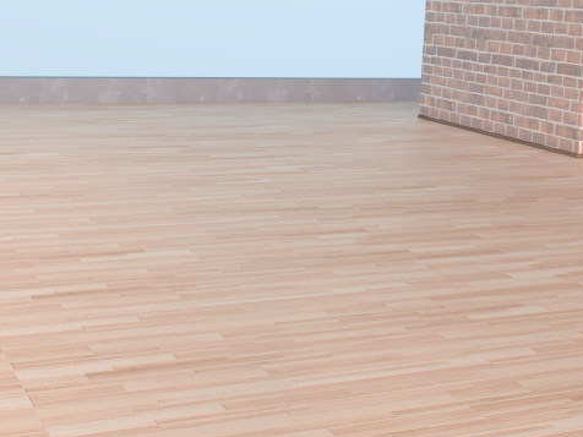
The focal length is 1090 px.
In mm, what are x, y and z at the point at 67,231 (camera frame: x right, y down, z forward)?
(-633, 37, 3100)

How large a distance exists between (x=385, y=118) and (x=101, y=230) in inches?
124

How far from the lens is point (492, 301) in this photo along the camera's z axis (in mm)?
2584

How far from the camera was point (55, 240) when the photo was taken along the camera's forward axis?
3.00 m

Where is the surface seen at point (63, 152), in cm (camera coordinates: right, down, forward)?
(-93, -27, 444)

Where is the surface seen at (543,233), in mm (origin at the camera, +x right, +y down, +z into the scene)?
(775, 45, 3333)

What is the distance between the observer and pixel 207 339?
2236 mm

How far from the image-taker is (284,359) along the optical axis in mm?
2138

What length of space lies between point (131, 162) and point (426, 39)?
92.2 inches

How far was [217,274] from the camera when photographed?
107 inches

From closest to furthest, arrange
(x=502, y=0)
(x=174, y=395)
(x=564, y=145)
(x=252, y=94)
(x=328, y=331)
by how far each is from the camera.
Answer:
(x=174, y=395) < (x=328, y=331) < (x=564, y=145) < (x=502, y=0) < (x=252, y=94)

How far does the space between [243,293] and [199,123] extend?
303cm

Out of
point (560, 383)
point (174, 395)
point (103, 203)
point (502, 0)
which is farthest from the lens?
point (502, 0)

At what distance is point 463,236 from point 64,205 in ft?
4.11

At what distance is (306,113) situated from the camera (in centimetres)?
611

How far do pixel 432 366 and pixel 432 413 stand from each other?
236 mm

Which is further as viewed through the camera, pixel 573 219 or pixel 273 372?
pixel 573 219

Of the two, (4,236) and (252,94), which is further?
(252,94)

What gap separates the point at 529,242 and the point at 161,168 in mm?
1572

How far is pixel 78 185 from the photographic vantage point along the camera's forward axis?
12.4 feet

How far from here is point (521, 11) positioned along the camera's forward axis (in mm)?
5198

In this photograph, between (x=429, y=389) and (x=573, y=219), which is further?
(x=573, y=219)

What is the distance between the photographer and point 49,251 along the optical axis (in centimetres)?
288
